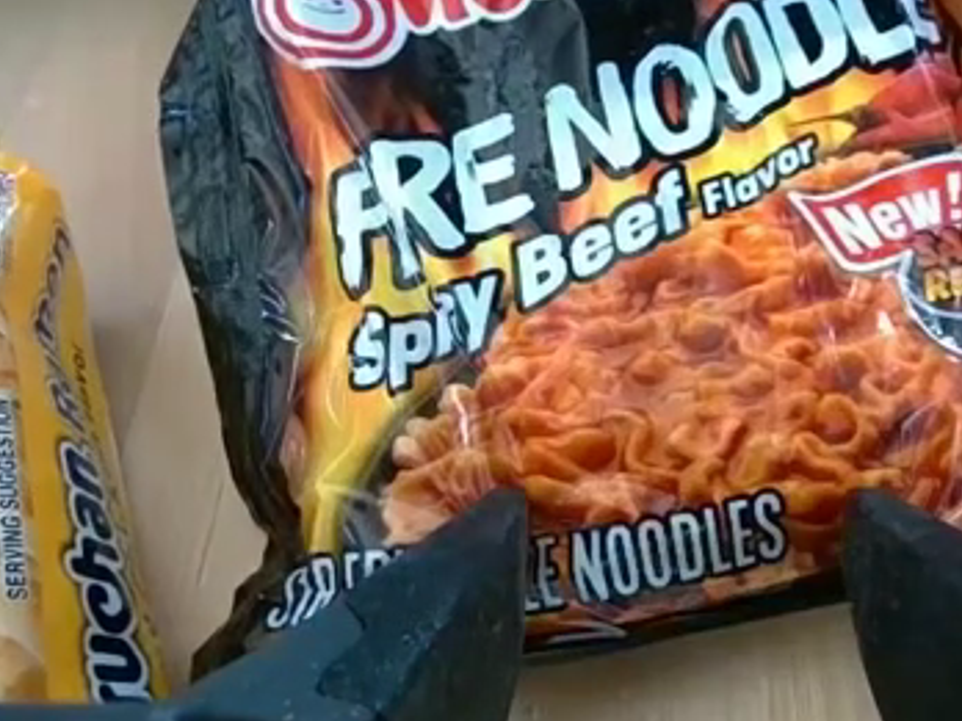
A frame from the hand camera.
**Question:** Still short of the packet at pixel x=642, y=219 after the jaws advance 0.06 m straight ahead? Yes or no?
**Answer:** no

